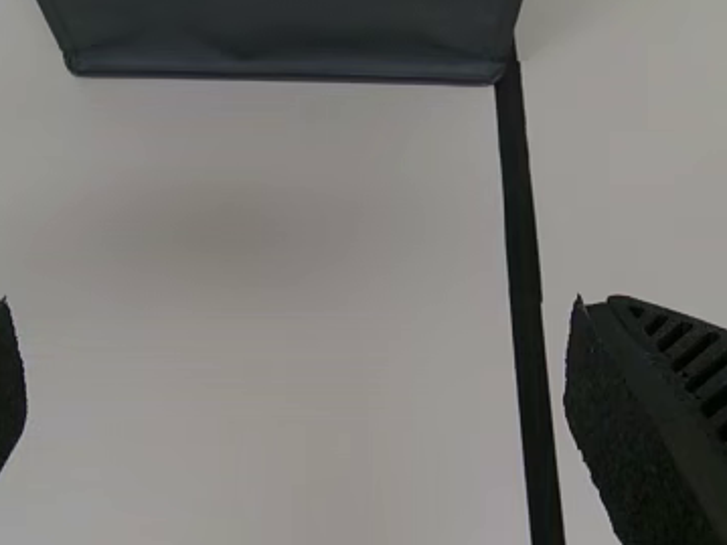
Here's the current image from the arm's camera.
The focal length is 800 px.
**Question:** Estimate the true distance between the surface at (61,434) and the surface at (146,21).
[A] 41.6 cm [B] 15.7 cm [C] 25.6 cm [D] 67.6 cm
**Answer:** [C] 25.6 cm

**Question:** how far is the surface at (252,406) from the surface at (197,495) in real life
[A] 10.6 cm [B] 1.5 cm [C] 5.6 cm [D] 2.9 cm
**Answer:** [C] 5.6 cm

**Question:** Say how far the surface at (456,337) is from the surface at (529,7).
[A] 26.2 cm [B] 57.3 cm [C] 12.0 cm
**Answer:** [A] 26.2 cm

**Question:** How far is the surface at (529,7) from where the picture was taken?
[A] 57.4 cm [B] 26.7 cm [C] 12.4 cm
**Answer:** [A] 57.4 cm

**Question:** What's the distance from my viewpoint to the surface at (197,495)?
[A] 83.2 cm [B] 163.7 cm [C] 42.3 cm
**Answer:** [C] 42.3 cm

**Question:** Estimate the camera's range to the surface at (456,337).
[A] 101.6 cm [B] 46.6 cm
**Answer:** [B] 46.6 cm

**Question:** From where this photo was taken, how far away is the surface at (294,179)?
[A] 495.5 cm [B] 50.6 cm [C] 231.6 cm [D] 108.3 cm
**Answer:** [B] 50.6 cm

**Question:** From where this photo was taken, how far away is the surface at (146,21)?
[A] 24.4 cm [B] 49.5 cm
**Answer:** [B] 49.5 cm

